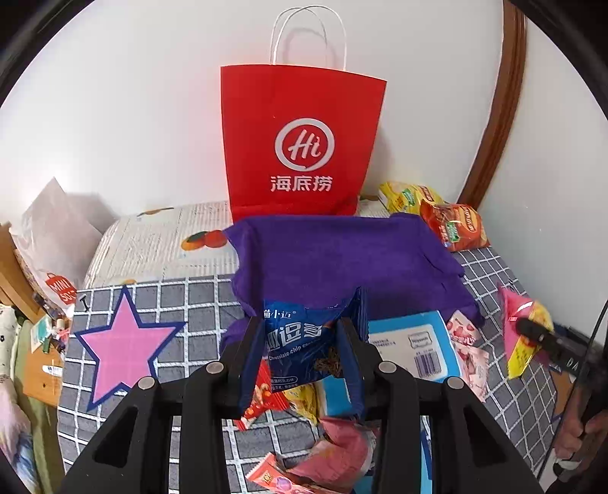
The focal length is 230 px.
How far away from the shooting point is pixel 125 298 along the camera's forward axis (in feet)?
0.871

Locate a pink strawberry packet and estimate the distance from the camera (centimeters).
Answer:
[466, 342], 25.0 centimeters

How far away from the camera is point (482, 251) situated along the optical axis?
427mm

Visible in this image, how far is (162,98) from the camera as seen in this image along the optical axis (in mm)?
268

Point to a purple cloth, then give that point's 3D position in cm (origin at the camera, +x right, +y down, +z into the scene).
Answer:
(342,258), at (6.5, -0.8, 36.0)

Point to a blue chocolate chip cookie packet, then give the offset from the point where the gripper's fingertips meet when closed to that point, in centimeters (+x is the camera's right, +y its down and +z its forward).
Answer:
[304,342], offset (0.2, 0.3, -2.1)

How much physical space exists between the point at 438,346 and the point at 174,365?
29.5cm

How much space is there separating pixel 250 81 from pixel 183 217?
28.7 centimetres

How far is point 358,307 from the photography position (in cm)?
12.5

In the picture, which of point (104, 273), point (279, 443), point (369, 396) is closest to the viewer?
point (369, 396)

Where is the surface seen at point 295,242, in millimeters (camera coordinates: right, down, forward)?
(-7, -34, 367)

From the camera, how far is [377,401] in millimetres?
62

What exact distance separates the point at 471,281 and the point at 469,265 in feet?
0.159

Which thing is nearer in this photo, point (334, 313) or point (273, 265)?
point (334, 313)

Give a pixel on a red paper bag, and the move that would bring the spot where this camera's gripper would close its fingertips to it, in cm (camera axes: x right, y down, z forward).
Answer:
(300,141), offset (0.0, -20.3, 15.8)

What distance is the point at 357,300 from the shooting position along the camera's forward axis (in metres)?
0.128

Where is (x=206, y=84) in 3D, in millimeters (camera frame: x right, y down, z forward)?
(-156, -298, 278)

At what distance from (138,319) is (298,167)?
12.30 inches

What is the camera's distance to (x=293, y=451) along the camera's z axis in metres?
0.177

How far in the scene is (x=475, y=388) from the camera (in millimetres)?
207

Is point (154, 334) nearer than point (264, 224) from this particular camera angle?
Yes

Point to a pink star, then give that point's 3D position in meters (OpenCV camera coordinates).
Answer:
(121,342), at (-0.233, 0.102, 0.226)
